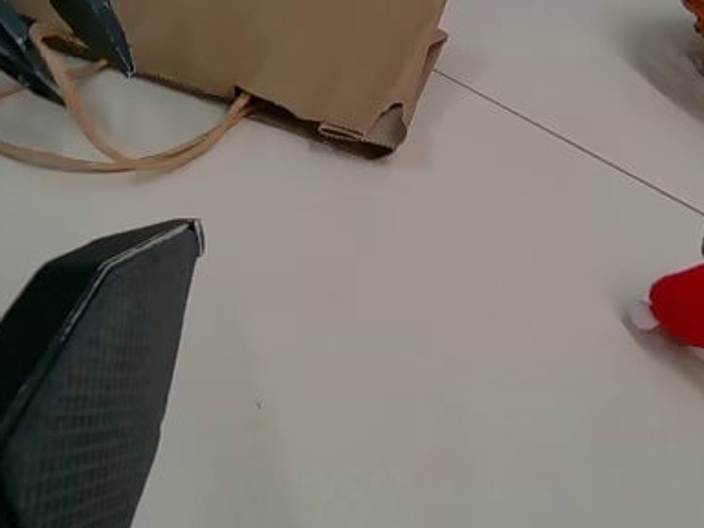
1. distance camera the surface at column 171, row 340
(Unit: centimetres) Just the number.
9.4
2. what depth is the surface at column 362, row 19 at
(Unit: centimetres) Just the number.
36.3
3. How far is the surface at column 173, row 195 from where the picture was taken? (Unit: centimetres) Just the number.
29.6
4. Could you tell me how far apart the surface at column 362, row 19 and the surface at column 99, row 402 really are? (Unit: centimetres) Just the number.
32.3
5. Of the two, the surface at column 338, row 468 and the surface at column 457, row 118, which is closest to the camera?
surface at column 338, row 468
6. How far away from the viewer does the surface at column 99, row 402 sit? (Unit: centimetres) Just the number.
7.2
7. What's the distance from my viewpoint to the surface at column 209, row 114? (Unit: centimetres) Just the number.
33.5
